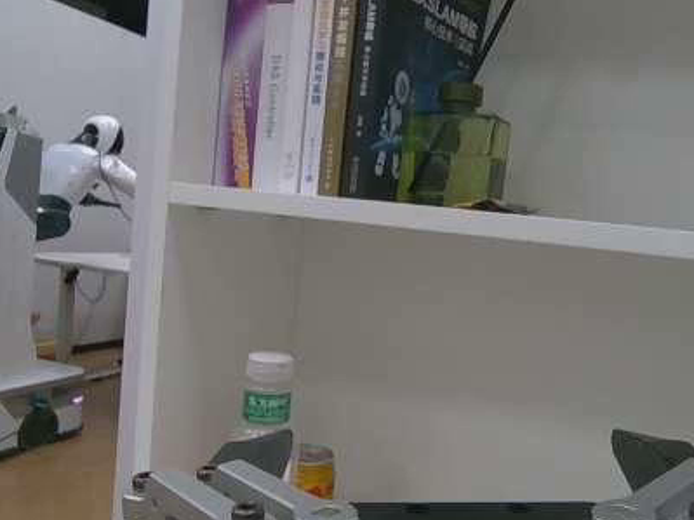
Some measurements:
Q: Say which is more distant from the camera: point x=202, y=108 or point x=39, y=164.
A: Point x=39, y=164.
Q: Is point x=465, y=87 more than 400 mm from where the picture was taken?
A: Yes.
Q: Please report the distance between the lens and point x=569, y=232. Roughly is fine.
A: 462 mm.
